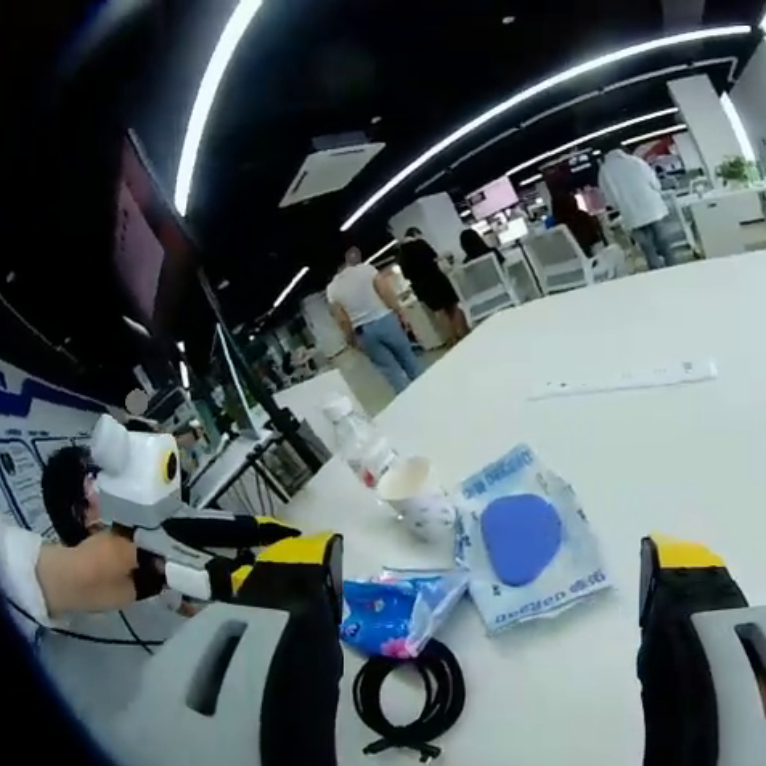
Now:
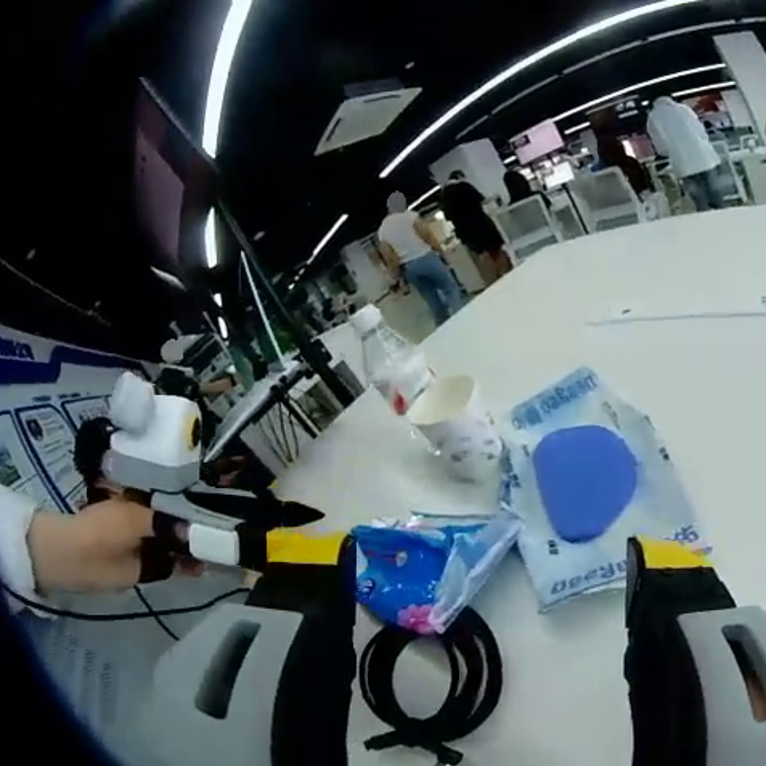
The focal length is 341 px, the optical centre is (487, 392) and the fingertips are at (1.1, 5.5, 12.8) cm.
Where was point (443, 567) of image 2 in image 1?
[412, 608]
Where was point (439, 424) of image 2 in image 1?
[404, 500]
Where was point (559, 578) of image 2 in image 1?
[501, 612]
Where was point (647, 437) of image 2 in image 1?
[569, 502]
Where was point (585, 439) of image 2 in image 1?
[521, 504]
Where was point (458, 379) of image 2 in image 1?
[417, 460]
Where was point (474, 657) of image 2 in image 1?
[442, 675]
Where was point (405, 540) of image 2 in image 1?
[381, 590]
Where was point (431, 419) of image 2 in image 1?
[397, 496]
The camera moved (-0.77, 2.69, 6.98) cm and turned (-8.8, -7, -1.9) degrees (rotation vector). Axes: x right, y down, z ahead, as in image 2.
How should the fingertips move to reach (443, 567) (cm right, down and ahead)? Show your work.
In image 1: (412, 608)
Lens distortion: too large to triangulate
Depth ≈ 20.4 cm
Right of the camera ≈ -3.0 cm
Down from the camera ≈ 11.7 cm
Offset = (right, down, depth) − fingertips = (-3.0, 11.7, 20.4) − (1.1, 5.5, 12.8) = (-4.1, 6.2, 7.6) cm
Between the fingers? no
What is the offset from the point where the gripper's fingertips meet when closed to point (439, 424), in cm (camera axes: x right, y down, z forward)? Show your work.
In image 1: (404, 500)
Lens distortion: too large to triangulate
Depth ≈ 27.0 cm
Right of the camera = (x − centre x) × depth / focal length = (439 − 487) × 27.0 / 341 = -3.8 cm
Down from the camera = (y − centre y) × depth / focal length = (424 − 392) × 27.0 / 341 = 2.5 cm
Offset = (right, down, depth) − fingertips = (-3.8, 2.5, 27.0) − (1.1, 5.5, 12.8) = (-4.9, -3.0, 14.2) cm
Between the fingers? no
